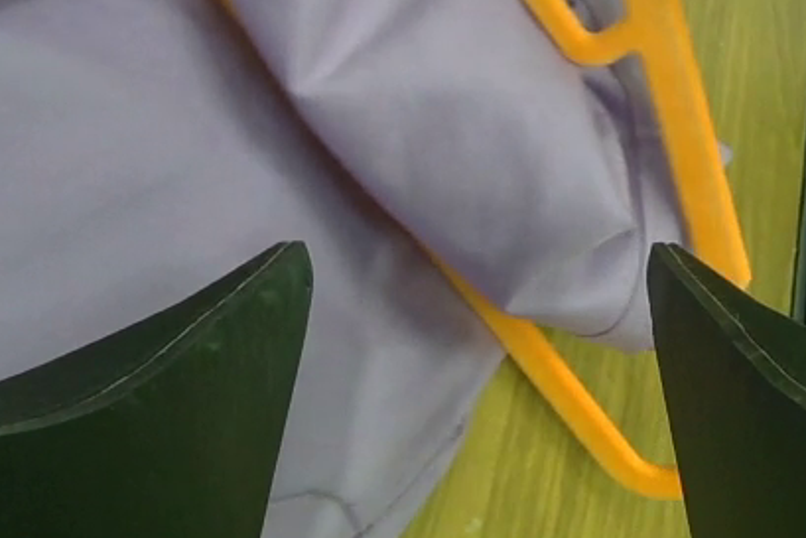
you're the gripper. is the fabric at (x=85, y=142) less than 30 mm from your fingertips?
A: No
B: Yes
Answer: A
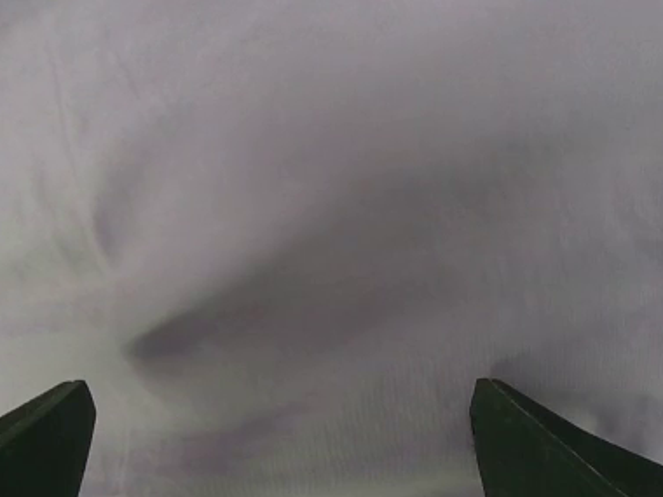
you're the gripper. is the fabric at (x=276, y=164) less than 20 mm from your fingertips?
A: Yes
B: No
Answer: B
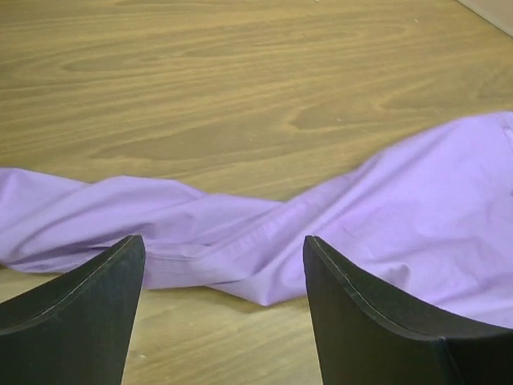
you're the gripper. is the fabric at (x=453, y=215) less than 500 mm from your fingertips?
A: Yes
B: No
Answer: A
